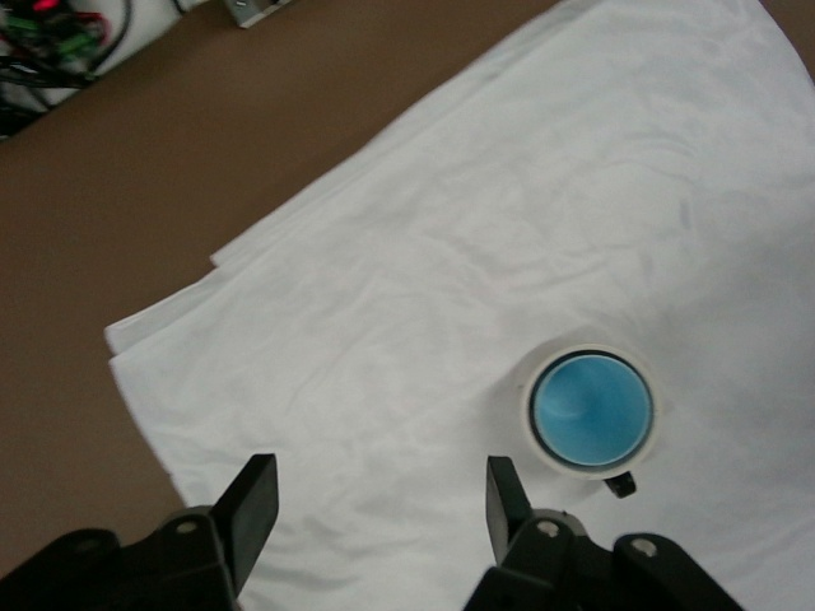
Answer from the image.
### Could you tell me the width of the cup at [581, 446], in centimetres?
about 9.6 cm

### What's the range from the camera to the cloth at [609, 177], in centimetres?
about 42.2 cm

